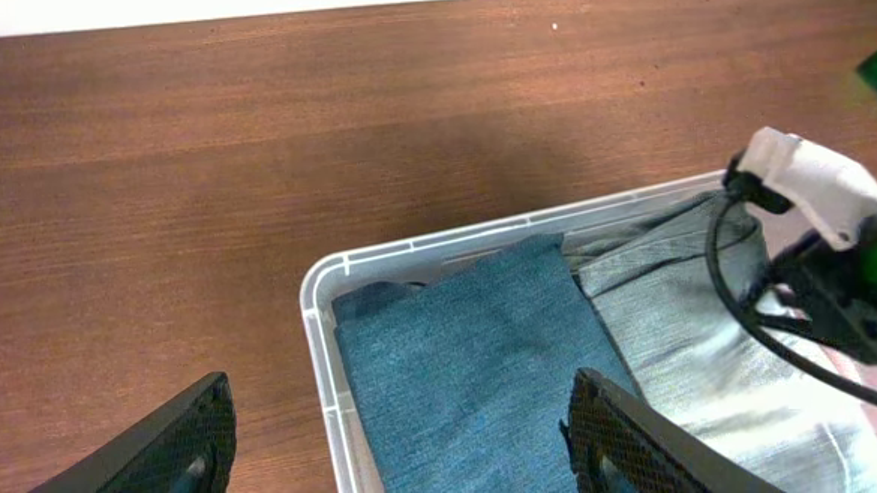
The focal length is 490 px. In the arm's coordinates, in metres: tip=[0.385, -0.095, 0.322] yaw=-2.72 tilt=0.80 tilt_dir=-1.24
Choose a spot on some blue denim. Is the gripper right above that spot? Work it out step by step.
Blue denim: pixel (466, 349)
Where the gripper would land: (369, 395)
Gap right in the image: about 0.061 m
Gap up in the image: about 0.029 m
Image right, in the arm's axes = (cos(yaw), sin(yaw)) = (cos(-2.72), sin(-2.72)) = (-0.912, -0.409)
Image up, in the arm's axes = (-sin(yaw), cos(yaw)) = (0.409, -0.912)
Move = gap right * image right + gap up * image up = 0.061 * (-0.912, -0.409) + 0.029 * (0.409, -0.912) = (-0.044, -0.051) m
Goal = tip + move = (0.385, -0.095) + (-0.044, -0.051) = (0.341, -0.146) m
Distance to move = sqrt((-0.044)^2 + (-0.051)^2) = 0.067 m
Lined up (within 0.02 m)? 0.067 >= 0.02, so no
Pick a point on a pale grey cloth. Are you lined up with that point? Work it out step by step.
Pale grey cloth: pixel (780, 423)
Where the gripper would land: (369, 395)
Gap right in the image: about 0.281 m
Gap up in the image: about -0.016 m
Image right, in the arm's axes = (cos(yaw), sin(yaw)) = (cos(-2.72), sin(-2.72)) = (-0.912, -0.409)
Image up, in the arm's axes = (-sin(yaw), cos(yaw)) = (0.409, -0.912)
Move = gap right * image right + gap up * image up = 0.281 * (-0.912, -0.409) + (-0.016) * (0.409, -0.912) = (-0.263, -0.100) m
Goal = tip + move = (0.385, -0.095) + (-0.263, -0.100) = (0.122, -0.195) m
Distance to move = sqrt((-0.263)^2 + (-0.100)^2) = 0.281 m
Lined up (within 0.02 m)? 0.281 >= 0.02, so no
